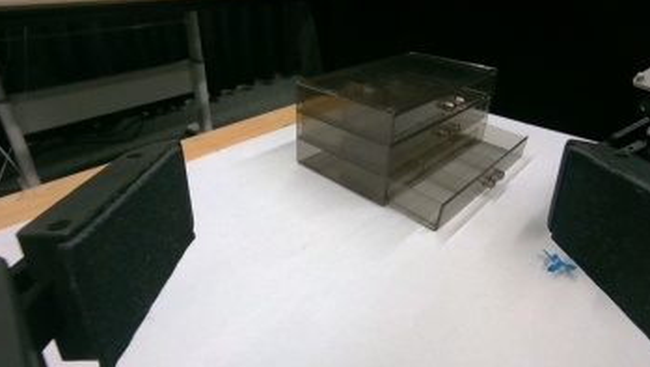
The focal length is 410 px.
Tell me how far into the scene point (x=149, y=116) sits, measured from the camera.

236.4 centimeters

At what distance from the camera does point (x=284, y=203) appear?

42.5 centimeters

What's the camera's distance to point (x=347, y=321)?

29.6 centimeters

I'd like the distance from the camera to point (x=67, y=118).

158.1 centimeters

Depth reading at point (x=319, y=222)?

39.9 centimeters

Between point (x=149, y=116) and point (x=347, y=321), how far is it?

235.8 centimeters

Camera distance of point (x=488, y=187)?

44.5 centimeters

